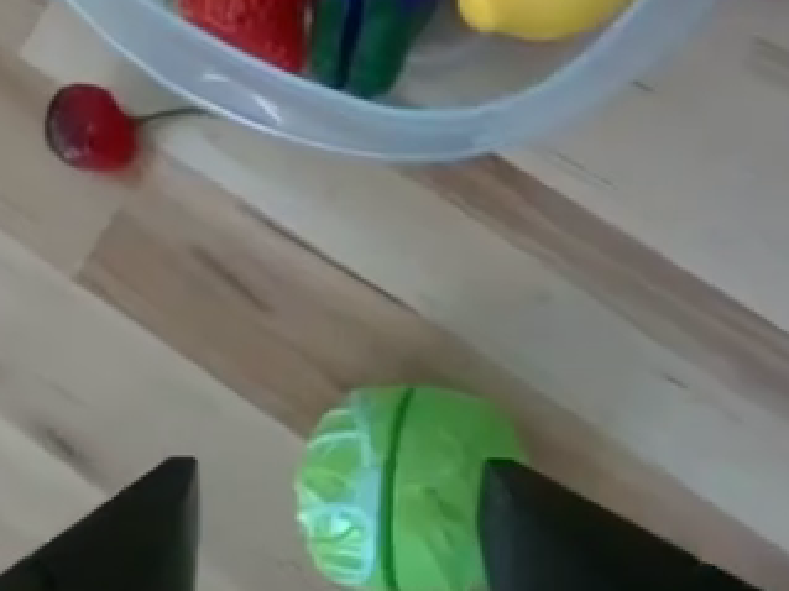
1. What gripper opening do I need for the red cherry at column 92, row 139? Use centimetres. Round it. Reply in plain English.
That'd be about 2 centimetres.
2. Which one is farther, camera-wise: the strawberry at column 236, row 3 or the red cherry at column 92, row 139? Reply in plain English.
Looks like the red cherry.
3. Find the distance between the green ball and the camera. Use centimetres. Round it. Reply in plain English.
Close to 17 centimetres.
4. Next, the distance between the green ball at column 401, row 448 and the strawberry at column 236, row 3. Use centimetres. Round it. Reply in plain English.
roughly 10 centimetres
